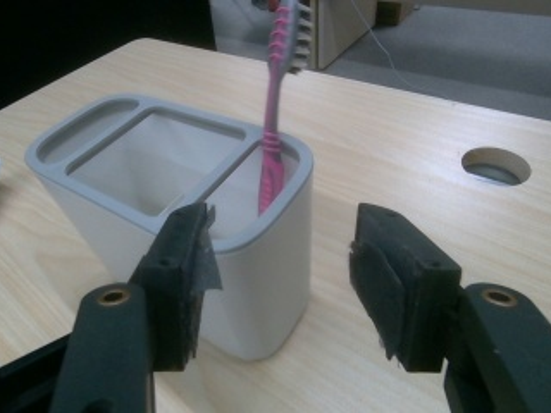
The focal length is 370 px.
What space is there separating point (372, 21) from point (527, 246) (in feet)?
7.163

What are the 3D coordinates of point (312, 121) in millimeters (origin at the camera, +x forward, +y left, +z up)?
(387, -37, 87)

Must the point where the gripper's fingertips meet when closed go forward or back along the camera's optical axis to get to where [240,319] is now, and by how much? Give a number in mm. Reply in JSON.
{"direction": "forward", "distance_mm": 63}

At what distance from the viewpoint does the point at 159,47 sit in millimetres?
552

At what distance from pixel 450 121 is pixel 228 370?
30.4 centimetres

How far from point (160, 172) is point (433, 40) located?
7.085 ft

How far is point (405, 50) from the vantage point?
1969mm

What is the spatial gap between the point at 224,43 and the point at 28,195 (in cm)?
216.5

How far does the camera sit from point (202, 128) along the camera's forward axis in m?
0.205

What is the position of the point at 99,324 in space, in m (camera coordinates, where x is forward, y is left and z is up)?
(0.059, 0.029, -0.019)

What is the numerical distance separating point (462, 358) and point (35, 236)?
331 millimetres

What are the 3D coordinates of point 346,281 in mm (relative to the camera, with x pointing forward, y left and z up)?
(253, -47, -50)

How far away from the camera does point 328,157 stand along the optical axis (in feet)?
1.133

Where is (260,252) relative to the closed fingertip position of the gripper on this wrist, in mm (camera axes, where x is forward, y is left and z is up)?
(35, 6, -9)

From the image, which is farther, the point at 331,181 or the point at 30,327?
the point at 331,181

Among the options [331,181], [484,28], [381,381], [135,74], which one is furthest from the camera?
[484,28]

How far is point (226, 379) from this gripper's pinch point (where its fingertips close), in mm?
139

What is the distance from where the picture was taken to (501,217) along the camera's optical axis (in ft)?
0.928

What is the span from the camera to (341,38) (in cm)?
195.9

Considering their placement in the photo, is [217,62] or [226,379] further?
[217,62]

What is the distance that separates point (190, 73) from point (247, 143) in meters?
0.354

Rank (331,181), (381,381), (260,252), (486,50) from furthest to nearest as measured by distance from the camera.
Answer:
(486,50)
(331,181)
(381,381)
(260,252)

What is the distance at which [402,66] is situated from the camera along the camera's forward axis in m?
1.861

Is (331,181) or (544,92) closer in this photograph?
(331,181)

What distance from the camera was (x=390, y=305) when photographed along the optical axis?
0.082 metres

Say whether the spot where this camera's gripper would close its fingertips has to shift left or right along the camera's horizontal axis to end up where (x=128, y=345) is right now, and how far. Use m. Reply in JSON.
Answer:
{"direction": "left", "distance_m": 0.022}

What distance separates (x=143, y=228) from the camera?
5.77 inches
